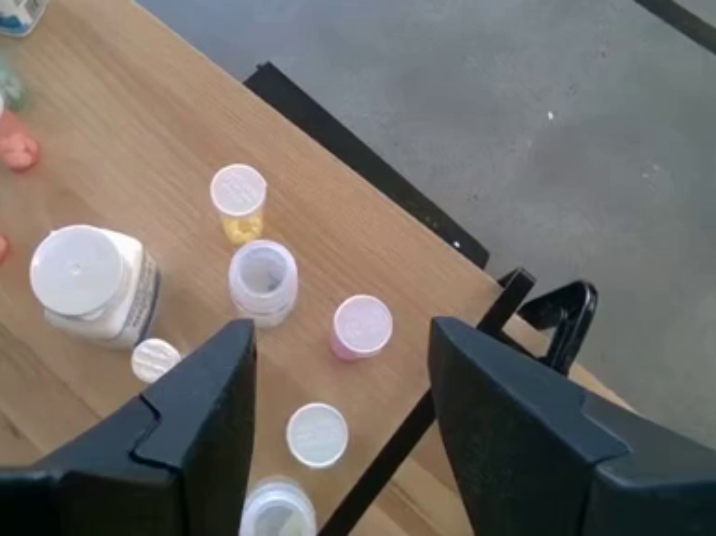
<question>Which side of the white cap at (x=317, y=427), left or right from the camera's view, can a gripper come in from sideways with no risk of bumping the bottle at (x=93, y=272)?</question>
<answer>right</answer>
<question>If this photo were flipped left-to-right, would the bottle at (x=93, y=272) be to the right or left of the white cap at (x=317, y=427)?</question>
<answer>right</answer>
